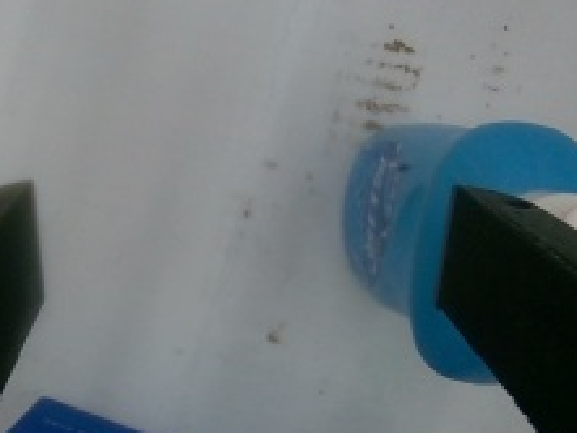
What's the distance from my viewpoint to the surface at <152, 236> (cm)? 32.9 cm.
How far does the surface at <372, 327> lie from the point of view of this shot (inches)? Around 13.5 in.
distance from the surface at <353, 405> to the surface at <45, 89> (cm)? Roughly 26.1 cm.
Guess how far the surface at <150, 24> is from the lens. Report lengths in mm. Depth: 315 mm.
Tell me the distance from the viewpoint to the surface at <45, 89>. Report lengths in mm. Somewhere near 315 mm.
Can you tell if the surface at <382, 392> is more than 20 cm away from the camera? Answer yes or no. Yes
